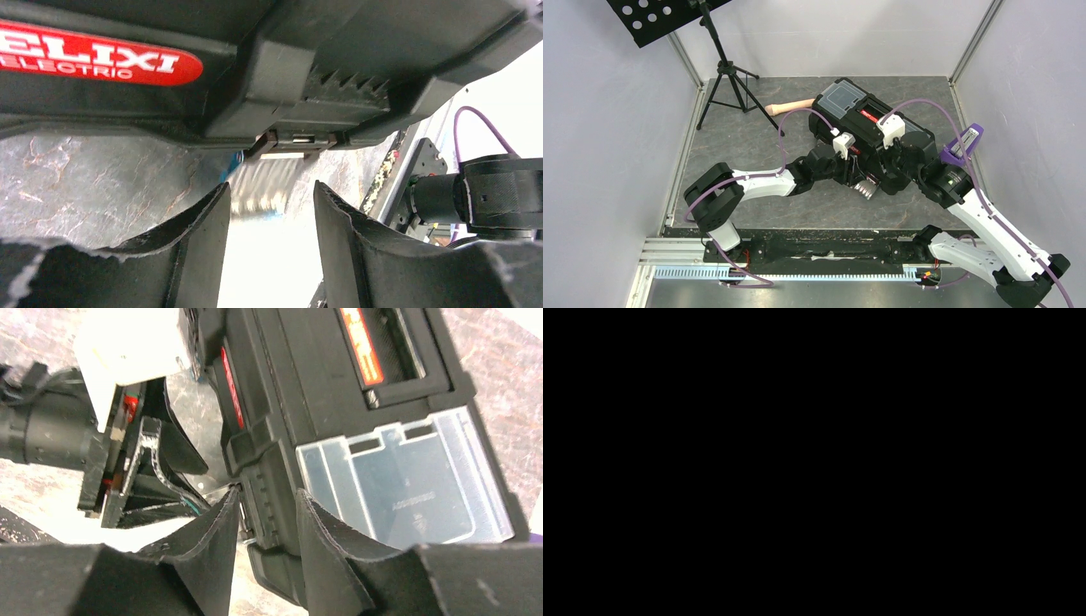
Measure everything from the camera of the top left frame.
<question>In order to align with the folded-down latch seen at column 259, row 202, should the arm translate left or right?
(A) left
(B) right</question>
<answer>(A) left</answer>
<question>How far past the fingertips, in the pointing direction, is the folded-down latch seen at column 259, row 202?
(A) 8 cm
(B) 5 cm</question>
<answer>(B) 5 cm</answer>
